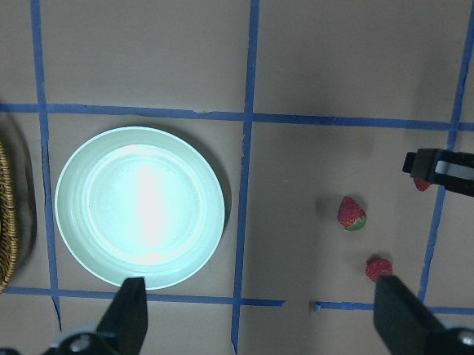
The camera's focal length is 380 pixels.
Q1. Suppose a robot drags the plate located at 139,203 a little to the left. Relative to the image, is that away from the centre or toward the centre?
A1. away from the centre

Q2. Splitting the image down the middle and listing items per half, on which half's list, right or left, does the strawberry located at 352,216 not appear?
A2. left

